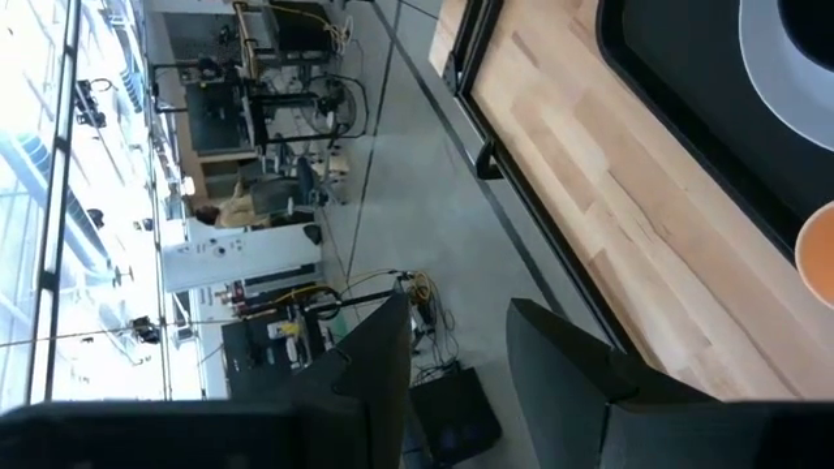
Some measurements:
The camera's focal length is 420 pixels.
left shift needed to align gripper with the cup @ [812, 235]? Write 1 for yes and 0 for no.
0
After going 10 inches forward, am I still short of the cup @ [812, 235]? Write 1 for yes and 0 for no.
0
